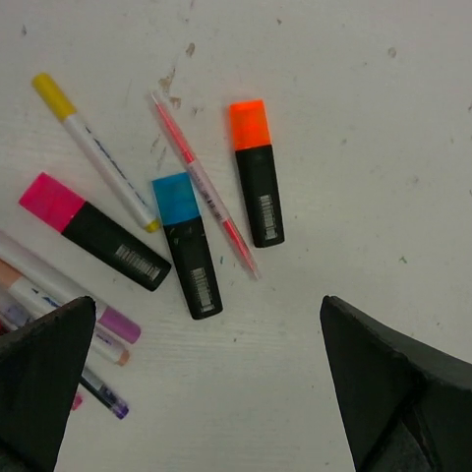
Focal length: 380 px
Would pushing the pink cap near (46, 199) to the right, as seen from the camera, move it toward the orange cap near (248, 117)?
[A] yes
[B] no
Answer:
[A] yes
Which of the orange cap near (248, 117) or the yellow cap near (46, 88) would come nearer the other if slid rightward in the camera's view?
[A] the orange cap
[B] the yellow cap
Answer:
[B] the yellow cap
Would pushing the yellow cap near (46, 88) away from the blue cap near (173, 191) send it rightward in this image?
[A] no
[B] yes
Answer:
[A] no
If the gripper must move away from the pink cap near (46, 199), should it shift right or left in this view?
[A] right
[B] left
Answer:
[A] right
